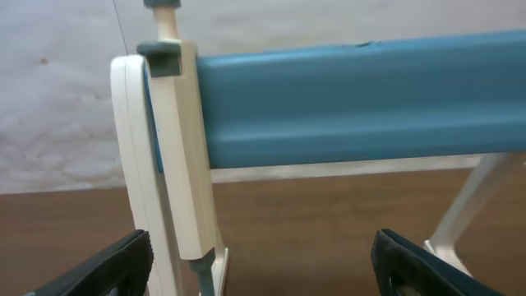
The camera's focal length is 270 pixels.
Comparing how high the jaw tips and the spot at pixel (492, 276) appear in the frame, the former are higher.
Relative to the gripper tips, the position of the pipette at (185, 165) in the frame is higher.
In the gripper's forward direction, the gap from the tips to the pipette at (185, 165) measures 5 cm.
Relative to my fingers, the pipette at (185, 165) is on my left.
